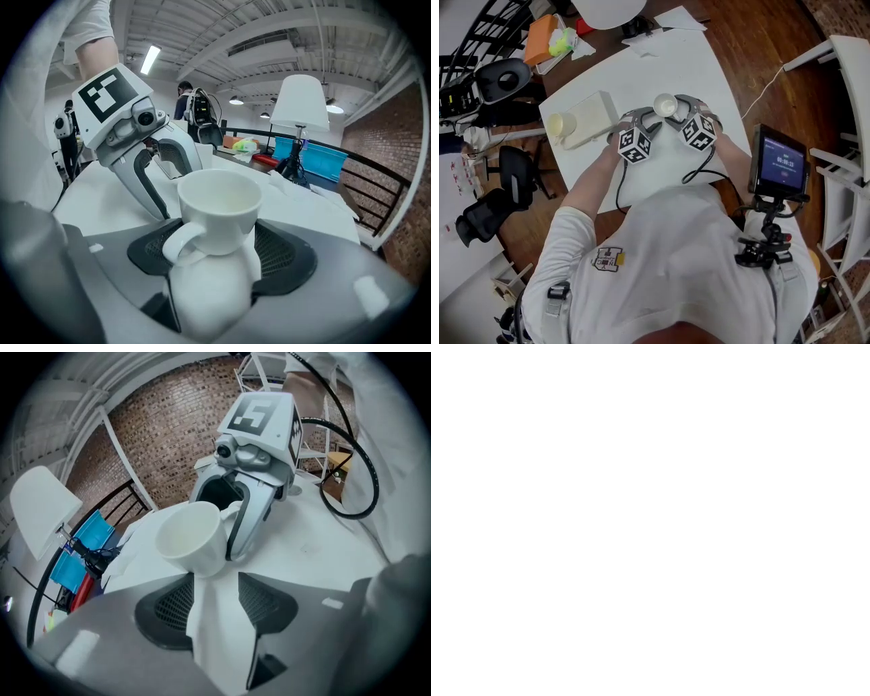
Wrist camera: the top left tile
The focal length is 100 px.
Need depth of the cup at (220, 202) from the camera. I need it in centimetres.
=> It's 11.5 centimetres away.
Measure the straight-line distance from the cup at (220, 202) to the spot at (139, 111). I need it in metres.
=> Just about 0.132 metres.
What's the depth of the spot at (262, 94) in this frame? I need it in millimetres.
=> About 3872 millimetres.
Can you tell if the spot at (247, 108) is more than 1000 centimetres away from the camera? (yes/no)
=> No.
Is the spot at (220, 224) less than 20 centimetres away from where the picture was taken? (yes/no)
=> Yes.
